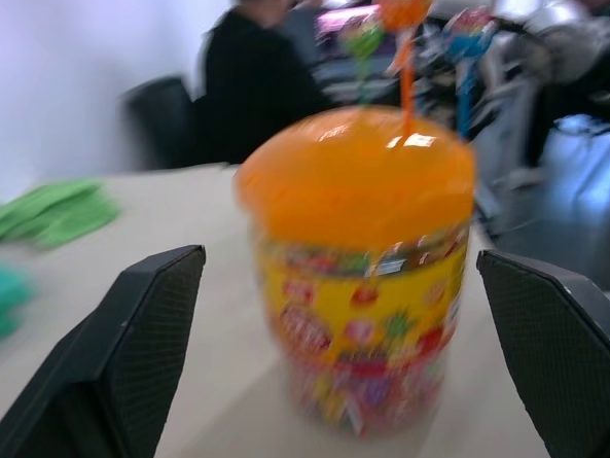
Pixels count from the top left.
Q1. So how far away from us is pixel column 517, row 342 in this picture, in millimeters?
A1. approximately 83 millimeters

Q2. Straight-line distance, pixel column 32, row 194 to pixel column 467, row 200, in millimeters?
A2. approximately 738 millimeters

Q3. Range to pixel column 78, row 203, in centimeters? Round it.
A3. approximately 66 centimeters

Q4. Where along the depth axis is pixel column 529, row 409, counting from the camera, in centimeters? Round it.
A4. approximately 8 centimeters

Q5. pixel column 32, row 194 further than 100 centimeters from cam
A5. no

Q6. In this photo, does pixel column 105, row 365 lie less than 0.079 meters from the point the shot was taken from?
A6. yes

